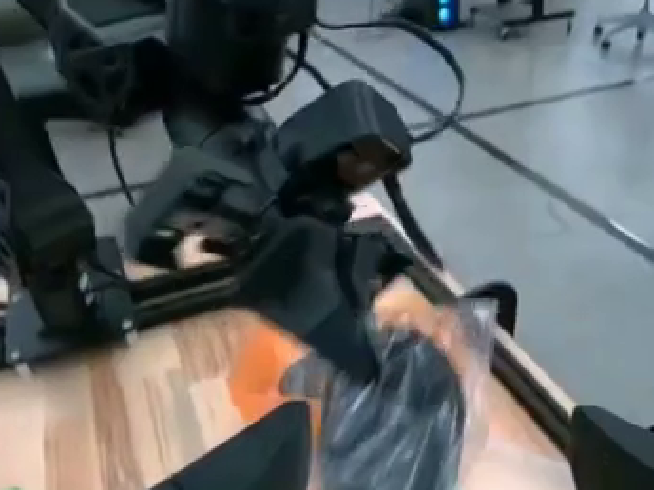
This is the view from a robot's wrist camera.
| tip-to-wrapped tin near column 392, row 432 offset | 0.6 centimeters to the left; 9.4 centimeters down; 15.9 centimeters forward |
